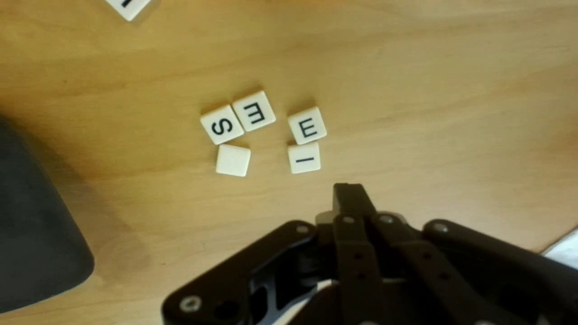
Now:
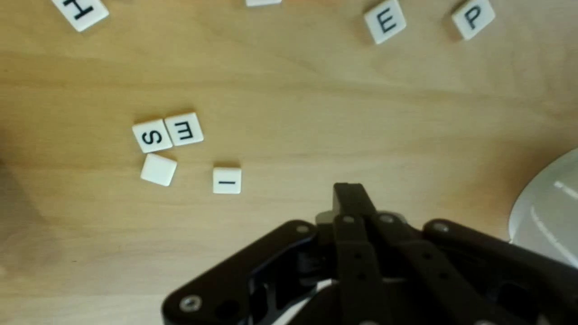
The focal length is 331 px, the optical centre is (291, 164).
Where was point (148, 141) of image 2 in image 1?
[218, 131]
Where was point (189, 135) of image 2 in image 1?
[261, 117]
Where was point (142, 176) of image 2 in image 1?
[218, 170]
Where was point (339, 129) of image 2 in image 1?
[428, 80]
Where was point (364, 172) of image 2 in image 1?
[457, 126]
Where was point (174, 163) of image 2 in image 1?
[248, 151]
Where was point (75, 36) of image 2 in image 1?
[126, 27]
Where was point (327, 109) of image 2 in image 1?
[413, 59]
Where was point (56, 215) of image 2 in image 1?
[139, 221]
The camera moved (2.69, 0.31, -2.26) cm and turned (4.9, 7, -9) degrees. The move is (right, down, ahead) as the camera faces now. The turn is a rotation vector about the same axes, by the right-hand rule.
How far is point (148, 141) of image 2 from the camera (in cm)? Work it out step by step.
Match in image 1: (218, 131)
Lens distortion: small
Corrected for the turn = (218, 131) rotated by (-4.9, -7, 9) degrees = (179, 144)
Shift in x = 179 - 148 = 31 px
Pixels from centre = 179 - 291 = -112 px
Depth = (focal length · move right - pixels from centre · move ahead) / shift = (331 · 2.69 - (-112) · (-2.26)) / 31 = (890.39 - 253.12) / 31 = 637.27 / 31 = 20.6 cm
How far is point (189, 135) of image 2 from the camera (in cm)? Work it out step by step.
Match in image 1: (261, 117)
Lens distortion: small
Corrected for the turn = (261, 117) rotated by (-4.9, -7, 9) degrees = (226, 138)
Shift in x = 226 - 189 = 37 px
Pixels from centre = 226 - 291 = -65 px
Depth = (focal length · move right - pixels from centre · move ahead) / shift = (331 · 2.69 - (-65) · (-2.26)) / 37 = (890.39 - 146.9) / 37 = 743.49 / 37 = 20.1 cm
